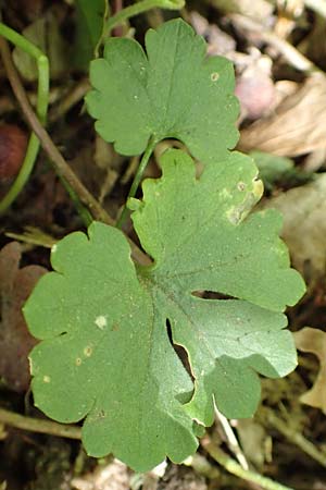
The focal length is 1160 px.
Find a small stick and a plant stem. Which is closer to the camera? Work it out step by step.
Small stick: pixel (276, 44), depth ≈ 22.3 cm
Plant stem: pixel (137, 179), depth ≈ 18.7 cm
Depths: 18.7 < 22.3
Answer: plant stem
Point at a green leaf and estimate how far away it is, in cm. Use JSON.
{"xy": [142, 303], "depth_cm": 17.9}
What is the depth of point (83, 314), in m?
0.174
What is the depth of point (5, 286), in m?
0.200
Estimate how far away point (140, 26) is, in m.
0.217
